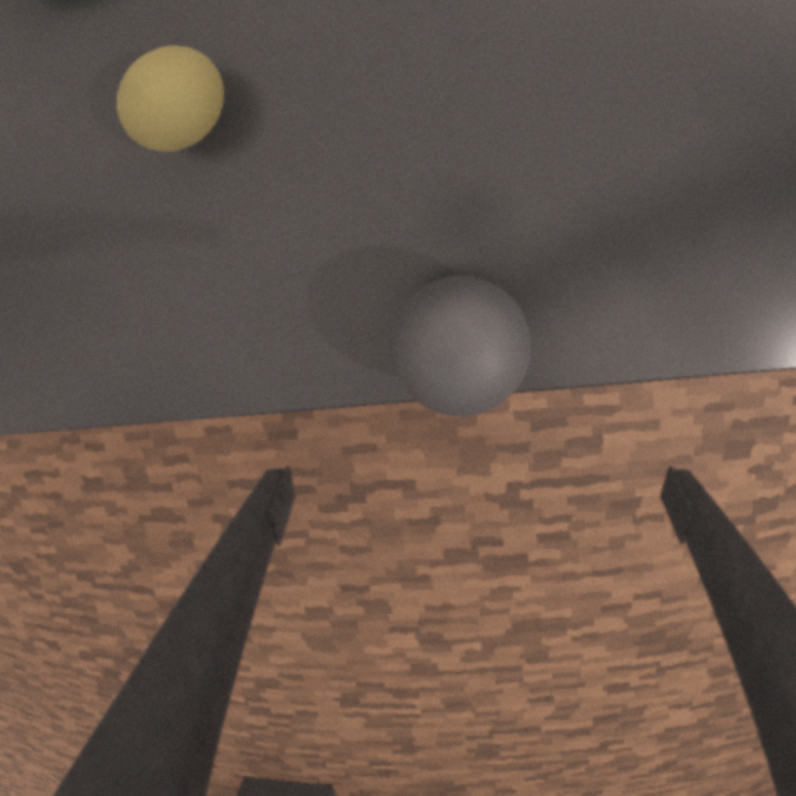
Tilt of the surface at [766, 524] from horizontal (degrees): 0°
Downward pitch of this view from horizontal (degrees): 71°
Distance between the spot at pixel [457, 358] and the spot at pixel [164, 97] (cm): 18.4 centimetres
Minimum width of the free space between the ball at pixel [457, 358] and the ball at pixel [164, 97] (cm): 13.7 centimetres
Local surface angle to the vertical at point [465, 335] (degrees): 68°
